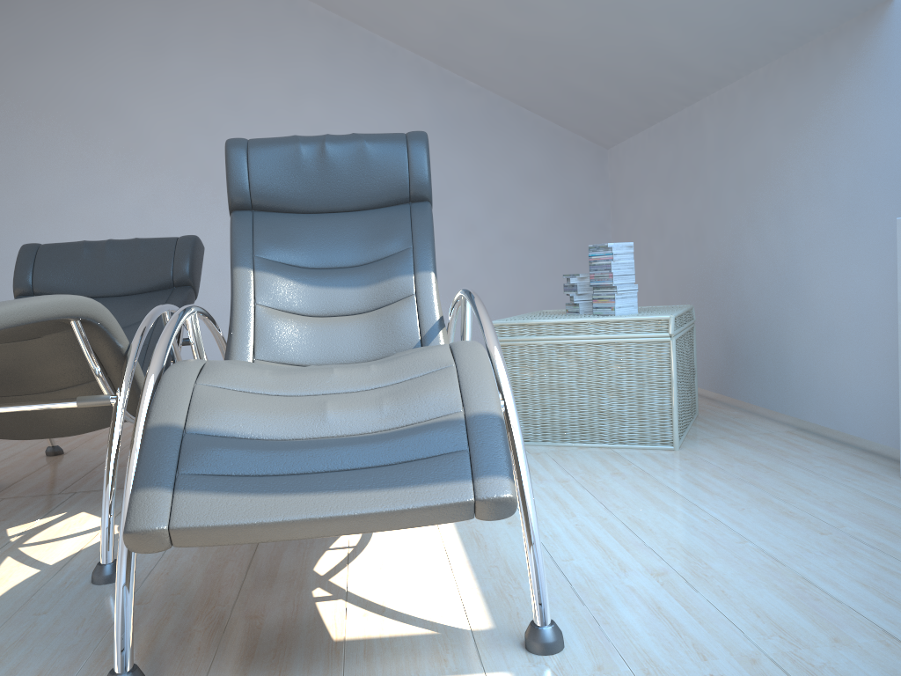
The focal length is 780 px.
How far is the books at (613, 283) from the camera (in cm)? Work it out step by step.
Endpoints: (610, 242), (616, 315)
Actual size: about 30.4 cm
Size in pixels = sqrt((616 - 610)^2 + (315 - 242)^2) = 73 px
Depth = focal length * actual size / size in pixels = 780 * 30.4 / 73 = 324.8 cm
